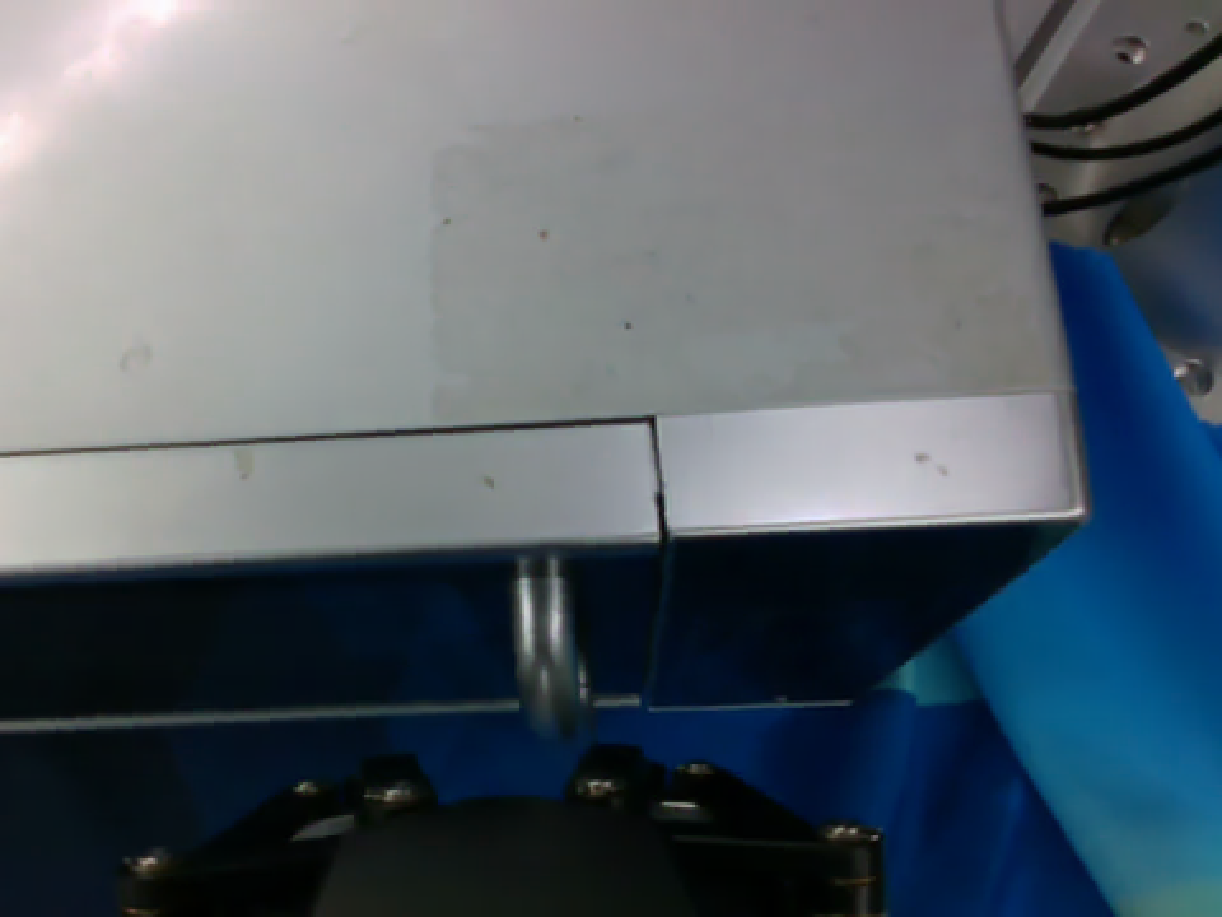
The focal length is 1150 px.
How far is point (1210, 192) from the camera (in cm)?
44.5
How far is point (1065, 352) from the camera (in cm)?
21.5
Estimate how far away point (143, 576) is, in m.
0.222
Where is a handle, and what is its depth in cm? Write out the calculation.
Position in the image: (548, 645)
Opposite edges: (515, 652), (576, 643)
Apparent size = √((576 - 515)² + (652 - 643)²) = 62 px
True size ≈ 1.3 cm
Distance = focal length · true size / apparent size = 1150 · 1.3 / 62 = 24.1 cm
